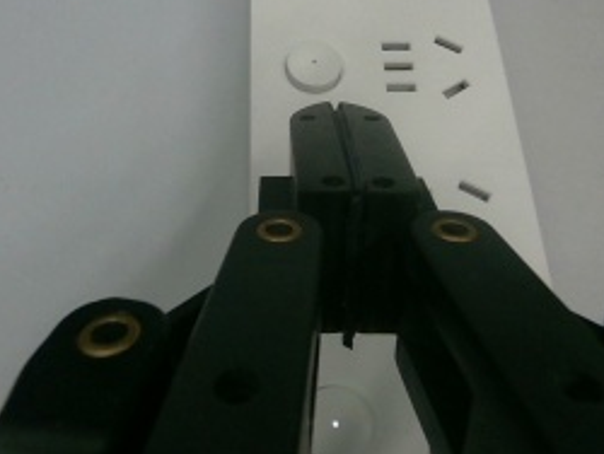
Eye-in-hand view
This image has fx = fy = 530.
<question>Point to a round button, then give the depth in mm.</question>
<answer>(315, 68), 138 mm</answer>
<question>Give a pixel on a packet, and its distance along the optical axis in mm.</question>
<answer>I'd need a view that shows the packet, and this one doesn't.</answer>
